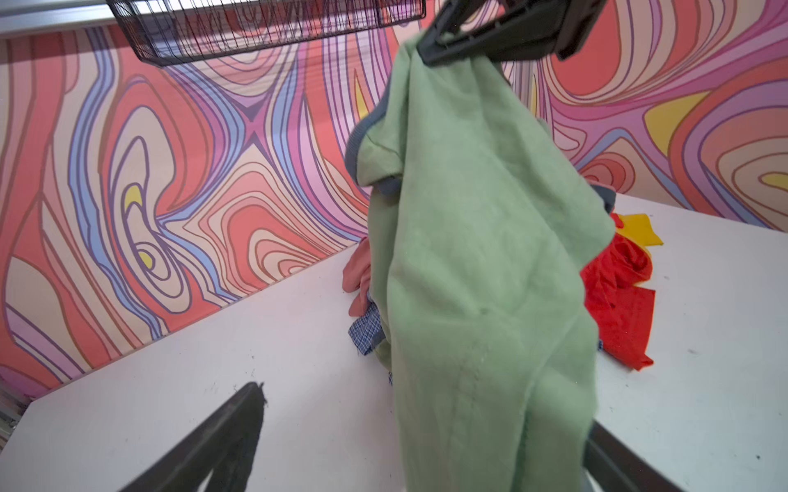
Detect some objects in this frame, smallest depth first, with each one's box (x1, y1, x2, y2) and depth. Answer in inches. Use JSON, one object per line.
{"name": "red cloth garment", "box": [581, 234, 655, 370], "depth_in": 14.4}
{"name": "blue checkered cloth", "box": [348, 302, 385, 355], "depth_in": 15.0}
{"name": "black wire basket", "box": [108, 0, 426, 66], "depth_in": 16.1}
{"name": "red cloth garment", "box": [342, 237, 371, 317], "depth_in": 17.9}
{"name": "yellow cloth", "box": [616, 214, 664, 250], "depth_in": 19.3}

